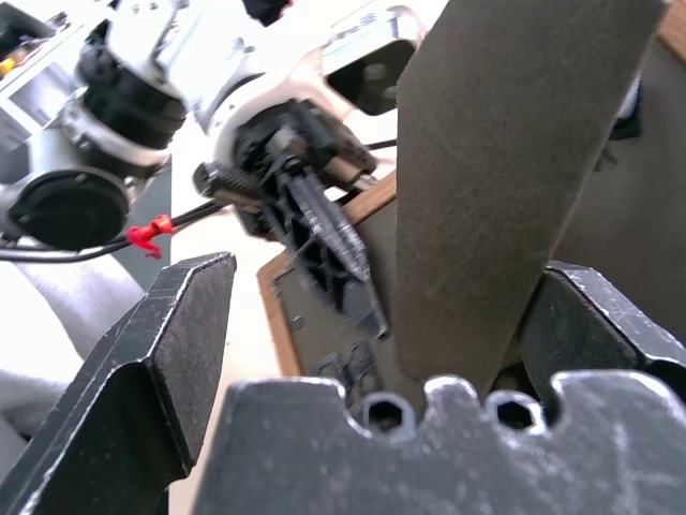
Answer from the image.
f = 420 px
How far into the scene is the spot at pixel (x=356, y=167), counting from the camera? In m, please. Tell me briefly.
Estimated at 0.187 m.
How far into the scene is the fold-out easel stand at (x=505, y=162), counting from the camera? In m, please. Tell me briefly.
Estimated at 0.081 m.
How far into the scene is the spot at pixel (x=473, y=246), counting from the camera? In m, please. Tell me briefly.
Estimated at 0.092 m.
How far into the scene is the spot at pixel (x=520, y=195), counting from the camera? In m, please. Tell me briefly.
Estimated at 0.082 m.
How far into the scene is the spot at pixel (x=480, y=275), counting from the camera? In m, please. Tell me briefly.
Estimated at 0.094 m.
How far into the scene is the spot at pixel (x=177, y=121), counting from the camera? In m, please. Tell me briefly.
Estimated at 0.247 m.
